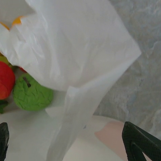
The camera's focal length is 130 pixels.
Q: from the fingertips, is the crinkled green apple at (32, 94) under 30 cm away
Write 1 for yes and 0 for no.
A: 1
